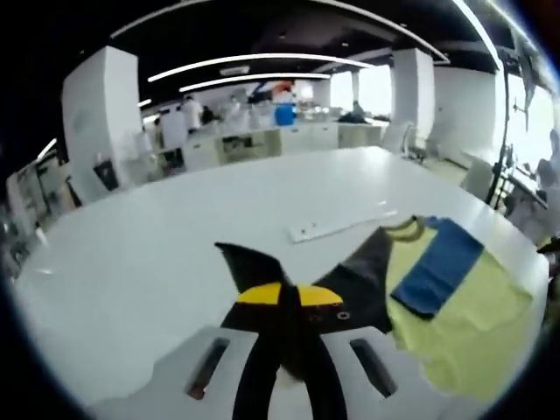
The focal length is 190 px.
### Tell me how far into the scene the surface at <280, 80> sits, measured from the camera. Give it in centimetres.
519.8 centimetres

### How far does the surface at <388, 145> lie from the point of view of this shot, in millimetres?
2158 millimetres

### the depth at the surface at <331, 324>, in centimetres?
7.1 centimetres

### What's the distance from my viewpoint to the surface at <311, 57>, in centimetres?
373.5 centimetres

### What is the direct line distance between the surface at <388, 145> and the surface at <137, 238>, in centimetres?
267.0 centimetres

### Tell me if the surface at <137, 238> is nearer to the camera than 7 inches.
no

